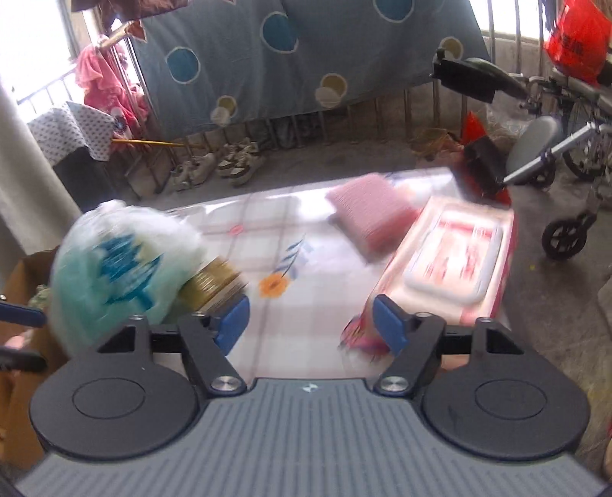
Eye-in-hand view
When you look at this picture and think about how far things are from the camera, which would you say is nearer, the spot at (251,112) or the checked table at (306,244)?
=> The checked table at (306,244), I think.
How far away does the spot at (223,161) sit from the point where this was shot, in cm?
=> Depth: 148.8 cm.
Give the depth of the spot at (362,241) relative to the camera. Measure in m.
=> Roughly 0.348 m from the viewpoint.
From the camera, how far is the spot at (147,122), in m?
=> 1.650 m from the camera.
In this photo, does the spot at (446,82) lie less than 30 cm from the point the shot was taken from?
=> No.
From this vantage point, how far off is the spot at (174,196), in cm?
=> 150.7 cm or so.
